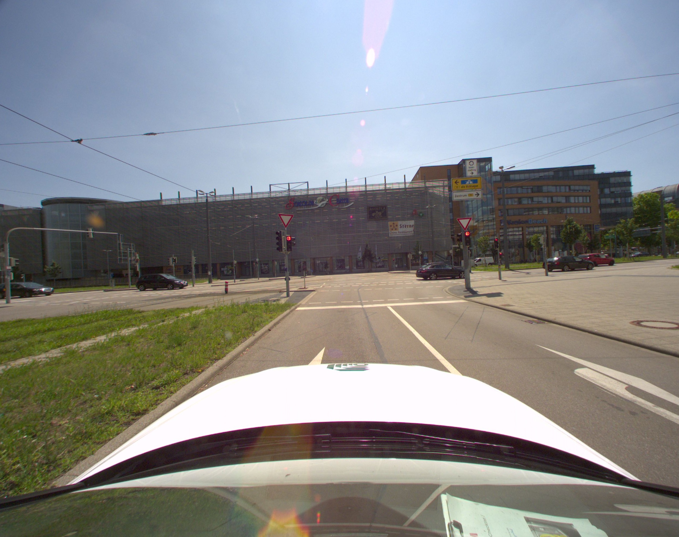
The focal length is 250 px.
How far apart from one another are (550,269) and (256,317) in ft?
93.2

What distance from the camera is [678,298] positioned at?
7215mm

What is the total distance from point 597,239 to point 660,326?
86.0 metres

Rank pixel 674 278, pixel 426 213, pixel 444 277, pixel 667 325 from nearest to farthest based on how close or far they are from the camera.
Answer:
pixel 667 325, pixel 674 278, pixel 444 277, pixel 426 213

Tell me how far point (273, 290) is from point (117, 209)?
274 ft

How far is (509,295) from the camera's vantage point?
34.5ft

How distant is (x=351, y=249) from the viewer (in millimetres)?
69039

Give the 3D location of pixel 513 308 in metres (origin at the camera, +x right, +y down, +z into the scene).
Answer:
(5.25, 1.27, 7.91)

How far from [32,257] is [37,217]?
39.6 feet

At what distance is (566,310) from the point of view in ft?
23.3

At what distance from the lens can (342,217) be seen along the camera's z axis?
72.1m

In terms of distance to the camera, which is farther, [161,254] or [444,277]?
[161,254]

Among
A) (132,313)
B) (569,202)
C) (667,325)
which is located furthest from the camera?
(569,202)

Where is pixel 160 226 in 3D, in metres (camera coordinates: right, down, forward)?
(-52.33, -11.50, 72.55)

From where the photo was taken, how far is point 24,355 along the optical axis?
482 cm

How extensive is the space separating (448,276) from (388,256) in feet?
155

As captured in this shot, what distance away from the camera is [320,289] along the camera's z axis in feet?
57.8

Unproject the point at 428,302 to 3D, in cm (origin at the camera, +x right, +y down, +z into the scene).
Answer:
(339, 140, 1027)

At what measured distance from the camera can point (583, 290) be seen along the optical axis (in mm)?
9944

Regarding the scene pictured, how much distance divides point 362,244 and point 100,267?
254 feet

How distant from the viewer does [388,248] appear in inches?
2703

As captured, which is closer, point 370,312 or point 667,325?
point 667,325

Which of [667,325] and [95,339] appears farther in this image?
[95,339]
